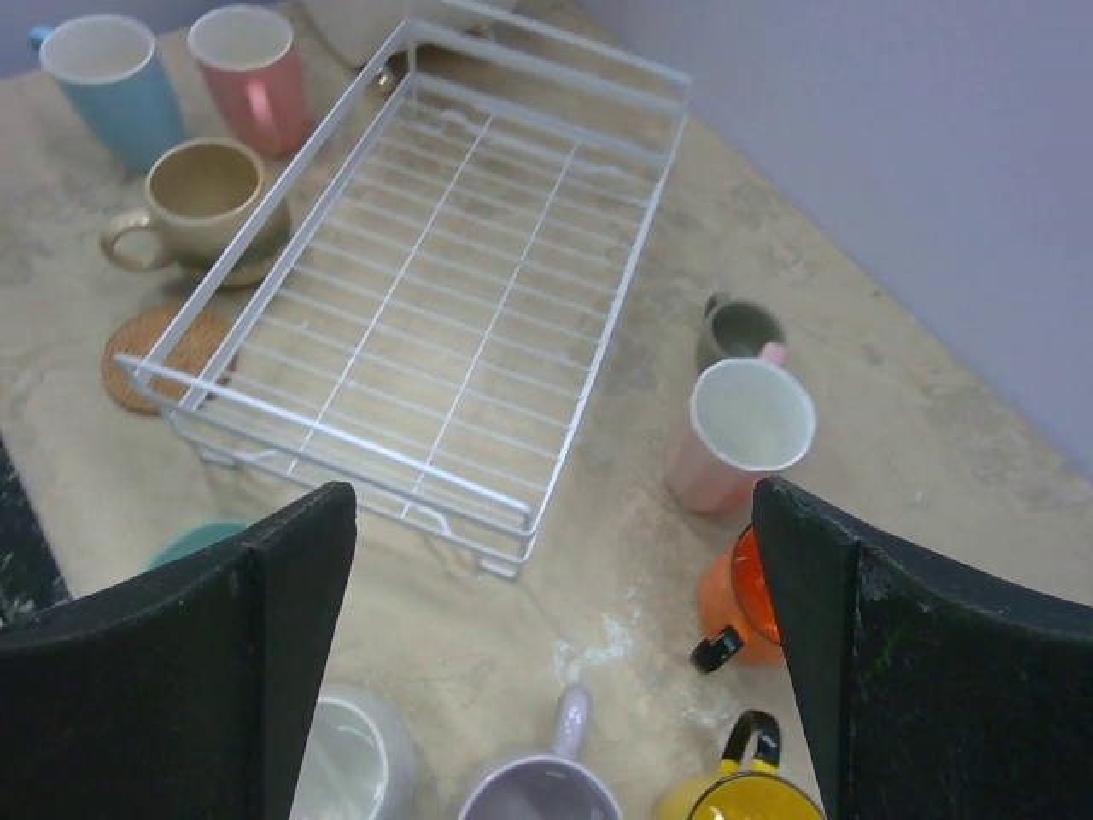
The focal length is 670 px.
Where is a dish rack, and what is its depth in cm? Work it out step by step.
Pixel: (412, 359)
Edges: (267, 196), (610, 332)
Size in the image = √((610 - 267)² + (332 - 196)²) = 369 px
True size ≈ 28.8 cm
Depth = focal length · true size / size in the image = 670 · 28.8 / 369 = 52.3 cm
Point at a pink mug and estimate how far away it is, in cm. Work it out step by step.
Pixel: (241, 43)
Edges: (213, 99), (298, 59)
Size in the image = √((298 - 213)² + (99 - 59)²) = 94 px
True size ≈ 8.0 cm
Depth = focal length · true size / size in the image = 670 · 8.0 / 94 = 57.0 cm
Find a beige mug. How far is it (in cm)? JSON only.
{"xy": [207, 187], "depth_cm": 54.0}
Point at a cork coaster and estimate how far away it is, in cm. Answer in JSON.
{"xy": [139, 333], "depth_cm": 52.9}
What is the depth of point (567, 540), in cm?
49.5
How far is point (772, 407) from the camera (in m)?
0.460
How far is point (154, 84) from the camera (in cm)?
54.4
